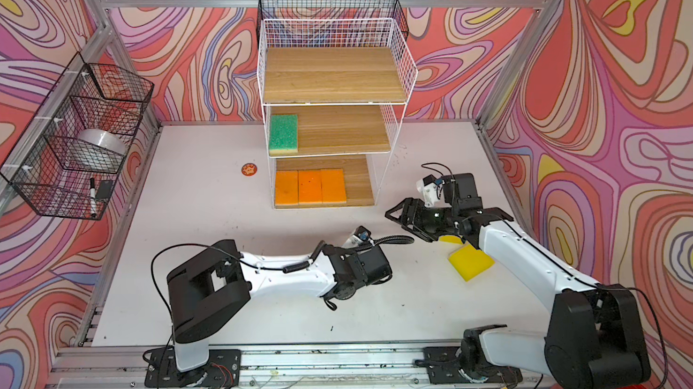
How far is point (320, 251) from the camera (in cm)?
59.1
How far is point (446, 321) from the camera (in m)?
0.82
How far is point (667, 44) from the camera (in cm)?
63.7
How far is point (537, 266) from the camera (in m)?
0.50
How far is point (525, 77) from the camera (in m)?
1.06
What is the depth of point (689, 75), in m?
0.60
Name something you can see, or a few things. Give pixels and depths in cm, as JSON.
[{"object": "pale yellow sponge orange underside", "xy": [333, 189], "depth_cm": 102.4}, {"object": "green sponge", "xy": [283, 130], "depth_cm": 84.6}, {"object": "silver tape roll", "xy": [101, 145], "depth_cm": 71.5}, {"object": "white wire wooden shelf rack", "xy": [347, 83], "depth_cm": 74.0}]
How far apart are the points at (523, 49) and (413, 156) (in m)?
0.45
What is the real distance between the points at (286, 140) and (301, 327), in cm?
44.5
